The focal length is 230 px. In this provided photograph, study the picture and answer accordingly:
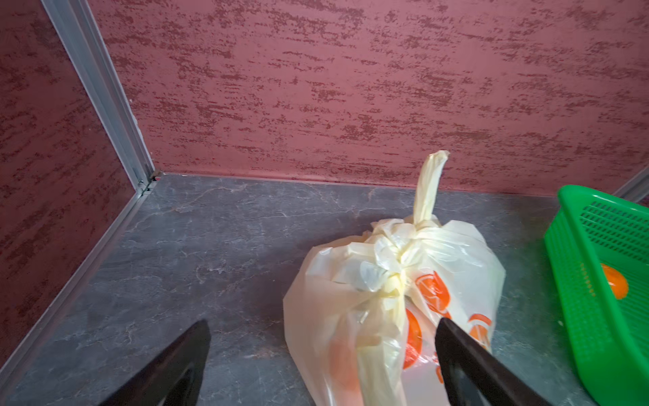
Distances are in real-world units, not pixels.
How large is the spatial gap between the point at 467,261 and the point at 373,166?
310 millimetres

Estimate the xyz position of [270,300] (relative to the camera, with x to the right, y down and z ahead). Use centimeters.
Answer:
(-6.9, 12.4, 30.6)

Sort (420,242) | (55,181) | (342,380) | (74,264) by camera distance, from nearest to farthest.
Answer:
(342,380)
(420,242)
(55,181)
(74,264)

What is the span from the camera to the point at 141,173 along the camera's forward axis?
0.457 meters

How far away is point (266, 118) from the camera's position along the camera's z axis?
428 mm

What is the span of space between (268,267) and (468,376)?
30.0 centimetres

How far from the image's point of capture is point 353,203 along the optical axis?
1.524 feet

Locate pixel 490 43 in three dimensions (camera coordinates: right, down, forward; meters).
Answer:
(0.273, -0.239, 0.368)

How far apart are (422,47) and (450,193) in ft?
0.995

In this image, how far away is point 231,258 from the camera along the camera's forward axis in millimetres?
342

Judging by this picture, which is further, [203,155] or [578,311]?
[203,155]

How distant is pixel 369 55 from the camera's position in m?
0.370

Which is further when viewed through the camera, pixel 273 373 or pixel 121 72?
pixel 121 72

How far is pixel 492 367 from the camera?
6.4cm

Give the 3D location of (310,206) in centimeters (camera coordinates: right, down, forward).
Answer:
(-2.3, 0.9, 44.4)

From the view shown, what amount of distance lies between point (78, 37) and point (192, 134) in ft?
0.583

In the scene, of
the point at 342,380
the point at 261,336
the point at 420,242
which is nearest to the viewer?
the point at 342,380

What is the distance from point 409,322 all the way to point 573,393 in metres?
0.241

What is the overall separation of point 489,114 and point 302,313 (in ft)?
1.614

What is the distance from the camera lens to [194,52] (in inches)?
13.99

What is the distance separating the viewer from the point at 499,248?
429 mm

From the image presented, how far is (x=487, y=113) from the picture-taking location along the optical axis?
1.466 ft

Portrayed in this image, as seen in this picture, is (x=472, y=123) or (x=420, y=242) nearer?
(x=420, y=242)
